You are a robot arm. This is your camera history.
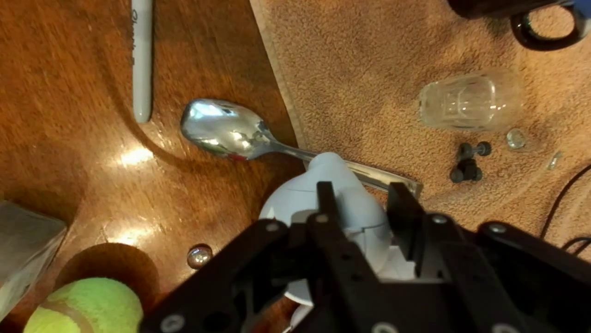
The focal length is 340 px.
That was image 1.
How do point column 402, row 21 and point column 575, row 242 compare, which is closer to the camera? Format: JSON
{"value": "point column 402, row 21"}
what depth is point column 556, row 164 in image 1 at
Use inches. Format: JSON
{"value_in": 13.3}
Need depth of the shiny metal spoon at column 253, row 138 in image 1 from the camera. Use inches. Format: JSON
{"value_in": 9.5}
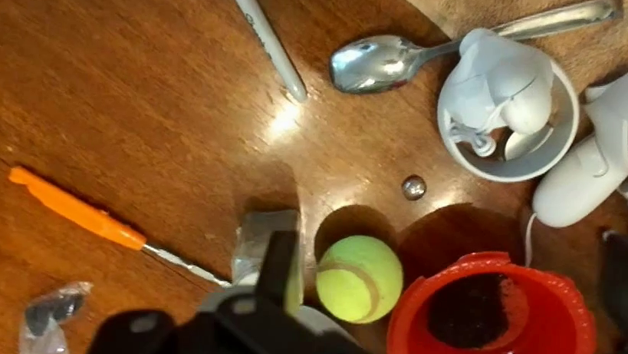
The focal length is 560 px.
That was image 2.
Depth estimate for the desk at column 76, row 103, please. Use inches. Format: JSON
{"value_in": 16.0}
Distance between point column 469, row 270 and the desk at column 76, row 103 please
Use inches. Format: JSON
{"value_in": 11.8}
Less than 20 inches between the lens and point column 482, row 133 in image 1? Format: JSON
{"value": true}
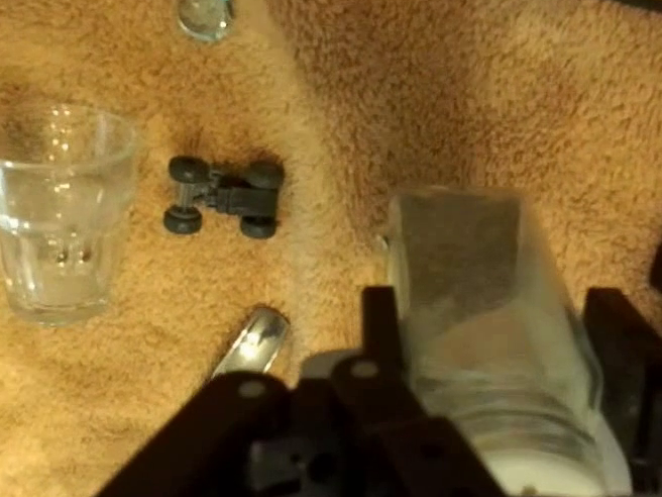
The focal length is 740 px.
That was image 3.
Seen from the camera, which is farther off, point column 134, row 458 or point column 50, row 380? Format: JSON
{"value": "point column 50, row 380"}
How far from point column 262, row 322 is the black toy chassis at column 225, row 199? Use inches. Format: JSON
{"value_in": 2.0}
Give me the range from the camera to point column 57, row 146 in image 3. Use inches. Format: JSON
{"value_in": 10.1}
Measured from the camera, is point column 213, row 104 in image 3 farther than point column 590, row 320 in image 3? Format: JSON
{"value": true}
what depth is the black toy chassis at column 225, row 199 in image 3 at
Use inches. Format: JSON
{"value_in": 9.8}
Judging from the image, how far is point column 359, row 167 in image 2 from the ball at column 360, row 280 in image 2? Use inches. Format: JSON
{"value_in": 3.4}
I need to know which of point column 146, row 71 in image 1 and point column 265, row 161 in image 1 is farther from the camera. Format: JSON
{"value": "point column 265, row 161 in image 1"}
